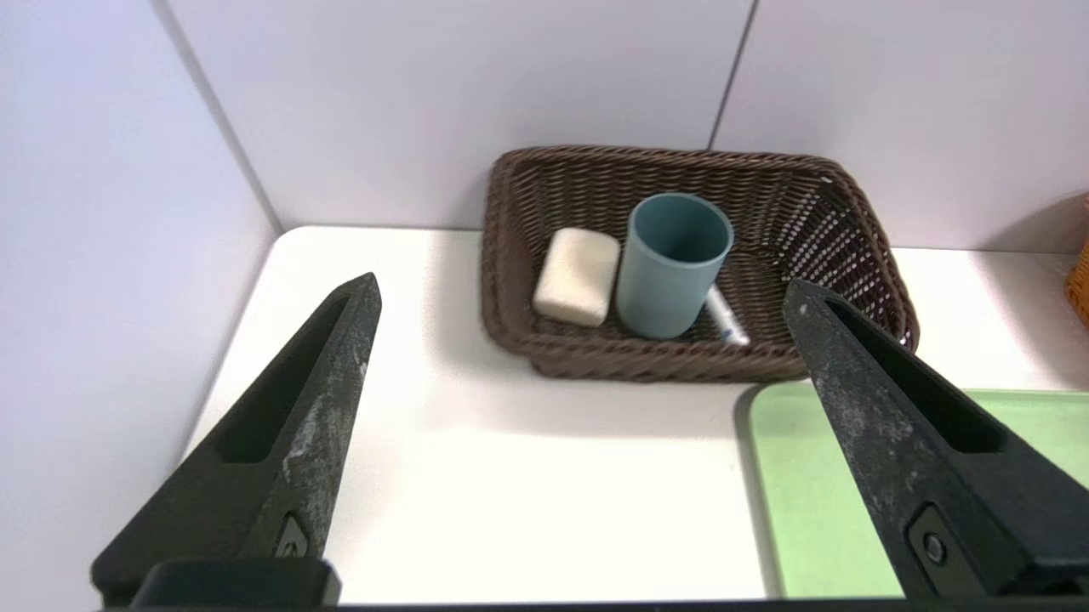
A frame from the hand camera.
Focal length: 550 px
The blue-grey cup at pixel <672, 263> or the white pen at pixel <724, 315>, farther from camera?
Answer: the white pen
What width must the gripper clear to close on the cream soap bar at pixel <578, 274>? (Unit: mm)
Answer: about 61 mm
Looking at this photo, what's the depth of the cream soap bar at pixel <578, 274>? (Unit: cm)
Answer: about 46.2 cm
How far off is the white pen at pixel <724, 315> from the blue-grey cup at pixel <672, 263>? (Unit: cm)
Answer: about 12.1 cm
